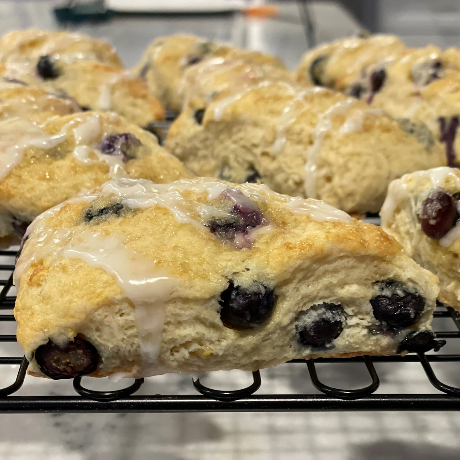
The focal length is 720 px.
camera depth of the dark blueberry in dough at pixel [67, 359] ... 15.7cm.
Euclidean distance the dark blueberry in dough at pixel [67, 359] to the scone at pixel [211, 284] ... 3.5cm.
longest extent of the scone at pixel [211, 284] ... 9.7cm.
the dark blueberry in dough at pixel [67, 359] major axis length ... 1.4cm.
